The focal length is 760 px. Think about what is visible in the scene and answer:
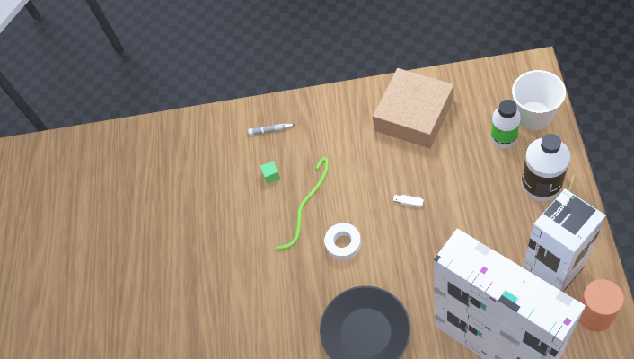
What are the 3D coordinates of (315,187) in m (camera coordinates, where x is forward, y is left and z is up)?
(1.391, 0.003, -0.014)

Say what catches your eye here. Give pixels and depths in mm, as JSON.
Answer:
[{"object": "cube", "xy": [270, 172], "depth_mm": 1396}, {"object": "box", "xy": [413, 108], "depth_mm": 1391}, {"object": "plug", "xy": [409, 200], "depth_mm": 1347}, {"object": "plate", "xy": [365, 329], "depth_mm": 1250}]

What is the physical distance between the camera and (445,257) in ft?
3.281

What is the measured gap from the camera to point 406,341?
1.212 metres

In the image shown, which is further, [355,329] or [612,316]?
[355,329]

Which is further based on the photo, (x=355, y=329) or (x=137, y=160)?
(x=137, y=160)

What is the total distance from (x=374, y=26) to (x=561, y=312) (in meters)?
1.623

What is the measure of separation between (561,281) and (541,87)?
391mm

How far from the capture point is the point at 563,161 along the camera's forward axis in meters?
1.234

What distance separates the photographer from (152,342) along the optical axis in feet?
4.252

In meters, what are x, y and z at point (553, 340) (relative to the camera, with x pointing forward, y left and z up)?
(0.944, -0.293, -0.200)

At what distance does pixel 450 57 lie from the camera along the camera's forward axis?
2.323 metres

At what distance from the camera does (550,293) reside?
0.957m

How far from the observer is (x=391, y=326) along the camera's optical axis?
1.245m

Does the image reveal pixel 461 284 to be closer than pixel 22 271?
Yes

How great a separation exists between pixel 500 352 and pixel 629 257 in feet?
3.204

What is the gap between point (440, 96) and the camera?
139.5cm

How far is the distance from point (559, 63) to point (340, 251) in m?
1.255
